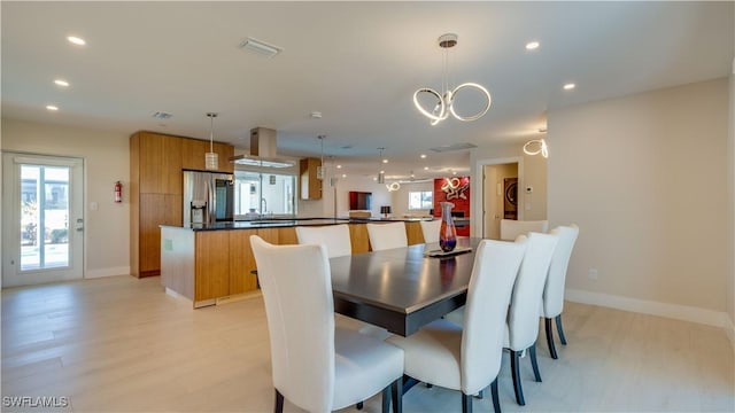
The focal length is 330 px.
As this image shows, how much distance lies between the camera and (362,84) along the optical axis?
3.37 m

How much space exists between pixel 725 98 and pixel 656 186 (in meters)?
0.98

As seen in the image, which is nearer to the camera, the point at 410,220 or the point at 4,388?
the point at 4,388

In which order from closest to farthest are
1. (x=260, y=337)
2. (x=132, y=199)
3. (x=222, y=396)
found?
(x=222, y=396), (x=260, y=337), (x=132, y=199)

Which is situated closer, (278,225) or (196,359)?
(196,359)

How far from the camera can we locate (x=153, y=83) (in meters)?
3.36

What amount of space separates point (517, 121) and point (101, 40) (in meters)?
4.77

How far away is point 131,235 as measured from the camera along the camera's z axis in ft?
18.8

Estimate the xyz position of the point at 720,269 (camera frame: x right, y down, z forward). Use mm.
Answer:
(3462, 614, 3252)

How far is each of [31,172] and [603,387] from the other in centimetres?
739

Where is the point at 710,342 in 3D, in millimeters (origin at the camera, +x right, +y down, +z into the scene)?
(2916, 1158, 2822)

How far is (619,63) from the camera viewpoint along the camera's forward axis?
9.50 feet

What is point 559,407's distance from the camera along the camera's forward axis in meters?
1.89

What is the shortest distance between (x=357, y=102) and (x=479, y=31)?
1870 millimetres

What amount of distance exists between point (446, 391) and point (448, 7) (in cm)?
240

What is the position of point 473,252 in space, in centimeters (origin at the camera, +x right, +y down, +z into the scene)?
(90, 40, 282)

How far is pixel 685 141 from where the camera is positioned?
341 cm

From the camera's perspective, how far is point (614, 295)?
378 centimetres

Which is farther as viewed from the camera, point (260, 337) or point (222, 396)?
point (260, 337)

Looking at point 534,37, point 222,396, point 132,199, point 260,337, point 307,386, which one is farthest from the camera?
point 132,199

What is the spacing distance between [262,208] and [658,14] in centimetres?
733

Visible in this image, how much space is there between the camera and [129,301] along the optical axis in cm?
404

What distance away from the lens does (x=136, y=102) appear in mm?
3969
